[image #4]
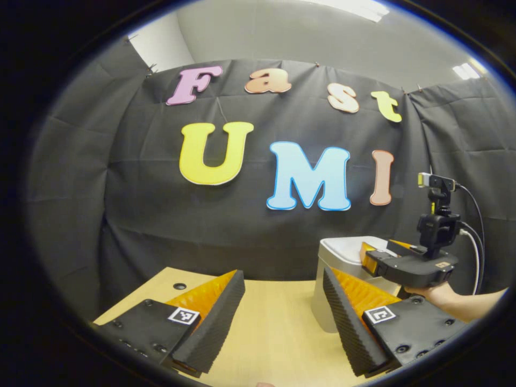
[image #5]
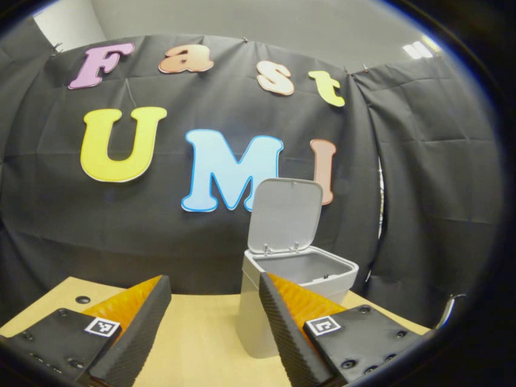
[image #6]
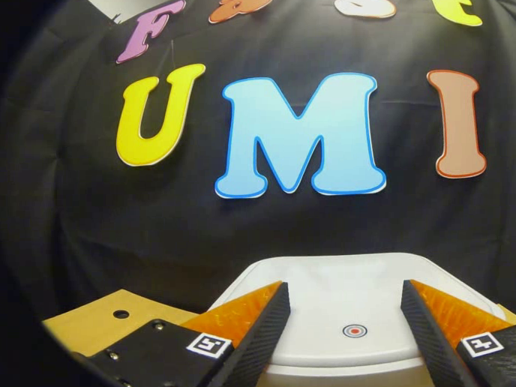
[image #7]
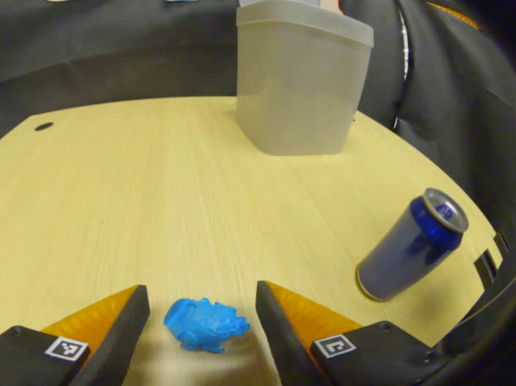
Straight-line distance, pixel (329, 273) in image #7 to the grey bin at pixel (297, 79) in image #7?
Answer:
It's about 30.3 cm.
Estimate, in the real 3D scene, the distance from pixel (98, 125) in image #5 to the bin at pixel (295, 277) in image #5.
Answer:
Roughly 92.2 cm.
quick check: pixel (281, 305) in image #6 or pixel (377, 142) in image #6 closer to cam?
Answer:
The nearer one is pixel (281, 305) in image #6.
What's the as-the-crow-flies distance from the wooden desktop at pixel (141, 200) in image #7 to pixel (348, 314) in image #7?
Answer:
About 28.7 cm.
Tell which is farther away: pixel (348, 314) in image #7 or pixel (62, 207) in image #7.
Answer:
The farther one is pixel (62, 207) in image #7.
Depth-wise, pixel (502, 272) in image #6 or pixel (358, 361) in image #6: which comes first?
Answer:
Pixel (358, 361) in image #6, I think.
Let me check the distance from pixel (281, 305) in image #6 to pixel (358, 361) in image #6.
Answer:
I get 6.3 cm.
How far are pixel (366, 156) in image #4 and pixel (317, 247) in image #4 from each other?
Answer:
Straight line: 58.7 cm.
